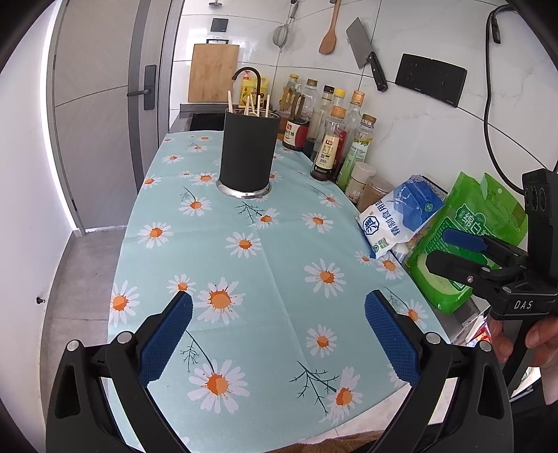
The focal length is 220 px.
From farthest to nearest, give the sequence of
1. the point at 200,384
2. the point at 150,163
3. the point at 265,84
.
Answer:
the point at 150,163
the point at 265,84
the point at 200,384

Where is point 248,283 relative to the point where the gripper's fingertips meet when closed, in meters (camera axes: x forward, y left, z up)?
(0.145, 0.042, -0.031)

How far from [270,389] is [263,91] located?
1.284m

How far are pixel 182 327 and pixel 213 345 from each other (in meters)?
0.135

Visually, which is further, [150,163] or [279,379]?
[150,163]

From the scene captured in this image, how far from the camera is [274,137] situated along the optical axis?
37.6 cm

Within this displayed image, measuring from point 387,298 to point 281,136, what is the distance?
2.228 ft

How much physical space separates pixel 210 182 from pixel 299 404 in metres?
0.433

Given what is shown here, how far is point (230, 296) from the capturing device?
0.255 m

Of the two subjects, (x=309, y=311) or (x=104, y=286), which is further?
(x=104, y=286)

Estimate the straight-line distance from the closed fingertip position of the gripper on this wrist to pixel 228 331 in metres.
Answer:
0.130

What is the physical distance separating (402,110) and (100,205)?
5.887 feet

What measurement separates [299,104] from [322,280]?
1.895ft

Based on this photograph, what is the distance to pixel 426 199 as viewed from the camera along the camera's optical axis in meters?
0.310

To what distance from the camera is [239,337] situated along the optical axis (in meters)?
0.217

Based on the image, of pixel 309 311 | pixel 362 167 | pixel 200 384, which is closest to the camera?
pixel 200 384

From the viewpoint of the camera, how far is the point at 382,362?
0.701 feet

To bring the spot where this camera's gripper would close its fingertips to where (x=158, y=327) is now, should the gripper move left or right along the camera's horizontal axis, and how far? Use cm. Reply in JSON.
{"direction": "left", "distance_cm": 5.0}

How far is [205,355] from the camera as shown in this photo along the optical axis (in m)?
0.192

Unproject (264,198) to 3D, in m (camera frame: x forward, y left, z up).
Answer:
(0.435, 0.032, 0.072)

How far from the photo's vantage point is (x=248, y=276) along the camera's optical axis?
0.934 feet

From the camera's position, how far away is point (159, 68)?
78.0 cm

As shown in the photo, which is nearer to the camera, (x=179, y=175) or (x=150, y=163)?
(x=179, y=175)

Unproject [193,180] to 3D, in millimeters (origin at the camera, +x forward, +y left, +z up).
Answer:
(440, 193, 117)

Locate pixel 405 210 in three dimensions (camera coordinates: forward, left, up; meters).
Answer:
(0.351, -0.231, 0.043)

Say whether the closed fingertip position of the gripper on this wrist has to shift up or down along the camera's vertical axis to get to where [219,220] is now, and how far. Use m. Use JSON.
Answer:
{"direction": "up", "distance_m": 0.056}

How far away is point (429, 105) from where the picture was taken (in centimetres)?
29.6
